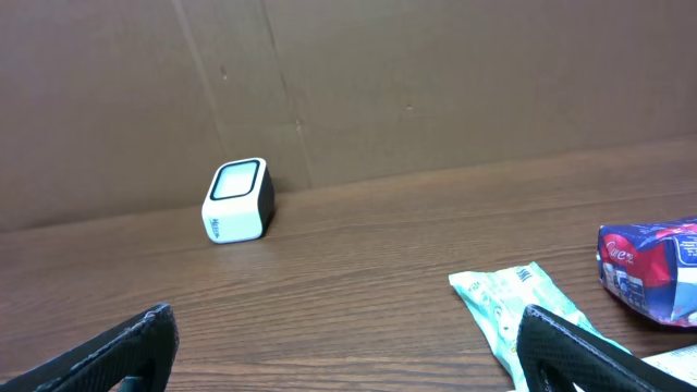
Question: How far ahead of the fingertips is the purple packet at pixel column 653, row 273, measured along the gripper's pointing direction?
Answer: 11 cm.

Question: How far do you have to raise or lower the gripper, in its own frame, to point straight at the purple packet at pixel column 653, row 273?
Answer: 7 cm down.

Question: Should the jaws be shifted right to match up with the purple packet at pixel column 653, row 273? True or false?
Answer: True.

